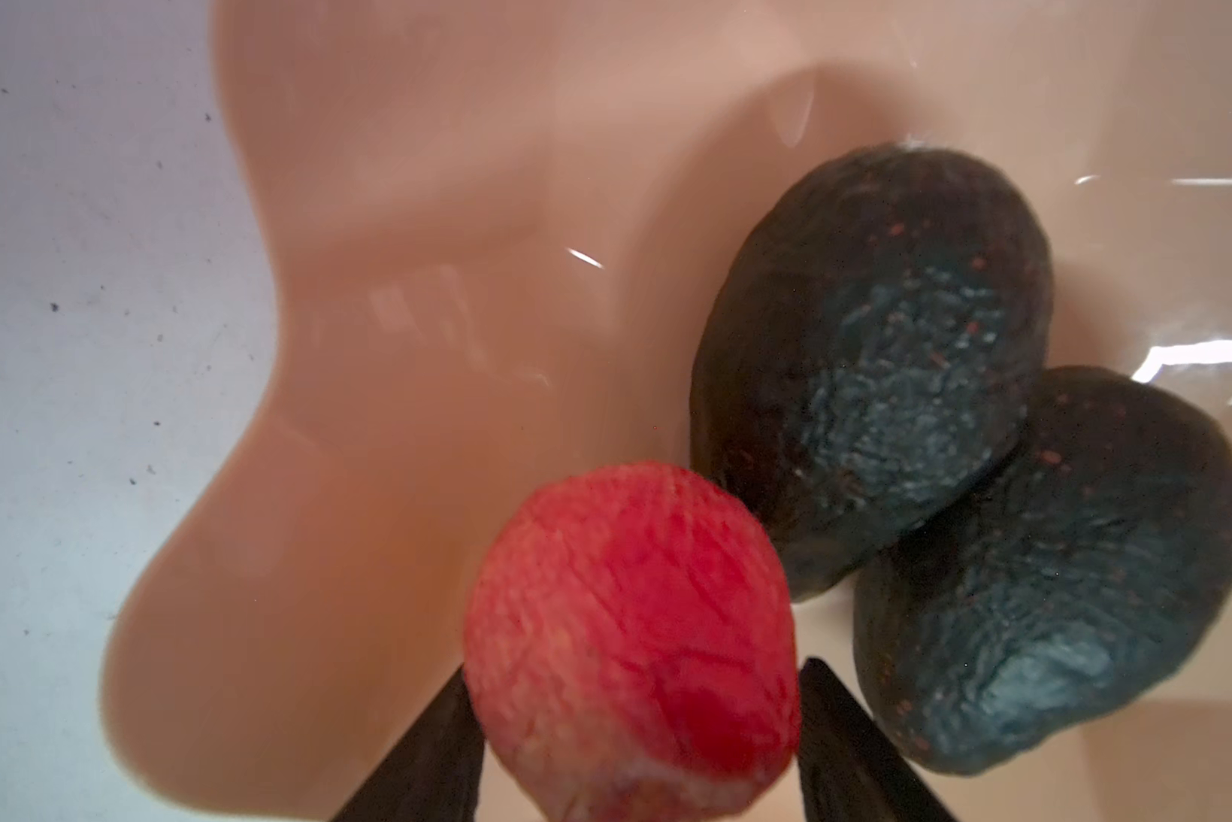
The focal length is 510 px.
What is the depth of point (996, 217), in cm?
8.1
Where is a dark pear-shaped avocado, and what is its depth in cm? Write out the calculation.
Location: (870, 353)
Edge pixels: (767, 214), (973, 481)
Span in pixels = sqrt((973 - 767)^2 + (481 - 214)^2) = 337 px
Physical span ≈ 5.8 cm
Distance from the camera = focal length * physical span / span in pixels = 510 * 5.8 / 337 = 8.8 cm
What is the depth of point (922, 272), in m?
0.080
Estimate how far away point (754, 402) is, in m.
0.090
